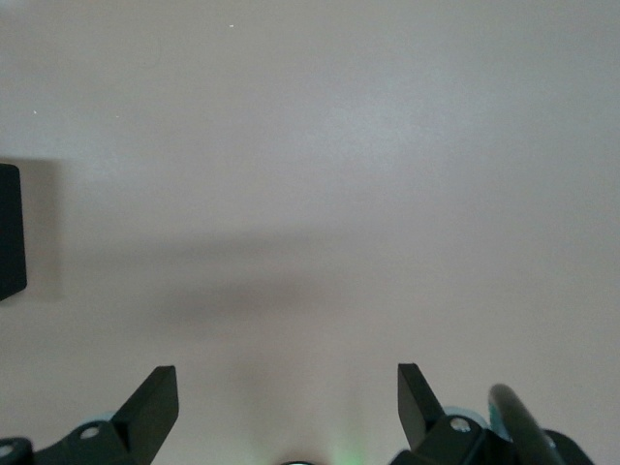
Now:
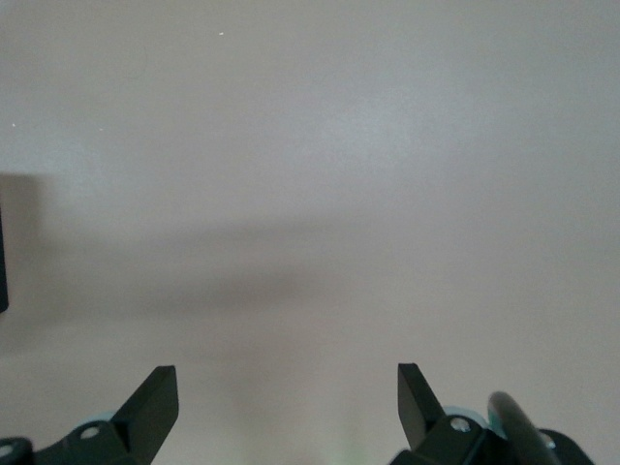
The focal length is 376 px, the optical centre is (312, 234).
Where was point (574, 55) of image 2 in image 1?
[568, 48]
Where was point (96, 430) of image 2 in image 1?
on the gripper
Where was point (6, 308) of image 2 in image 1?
[24, 286]
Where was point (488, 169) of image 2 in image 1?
[485, 156]
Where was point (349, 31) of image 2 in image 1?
[353, 24]
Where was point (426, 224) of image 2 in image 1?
[426, 209]
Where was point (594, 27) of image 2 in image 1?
[587, 21]
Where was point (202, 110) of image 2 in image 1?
[213, 99]
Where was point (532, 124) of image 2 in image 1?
[527, 114]
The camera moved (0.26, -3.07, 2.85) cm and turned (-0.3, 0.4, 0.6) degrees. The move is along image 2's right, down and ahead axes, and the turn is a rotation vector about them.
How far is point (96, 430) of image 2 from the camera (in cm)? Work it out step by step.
In image 1: it moves with the camera, so can't triangulate
Depth by eye ≈ 10.4 cm
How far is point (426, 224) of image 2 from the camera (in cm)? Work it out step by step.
In image 1: (426, 209)
Lens distortion: small
Corrected for the turn = (426, 209) rotated by (0.3, -0.4, -0.6) degrees = (423, 206)
Shift in y = 206 - 224 = -18 px
Pixels from centre = 206 - 234 = -28 px
Depth = (focal length × move down - pixels from centre × move ahead) / shift = (376 × (-3.07) - (-28) × 2.85) / (-18) = (-1154.32 - (-79.8)) / (-18) = -1074.52 / (-18) = 59.7 cm
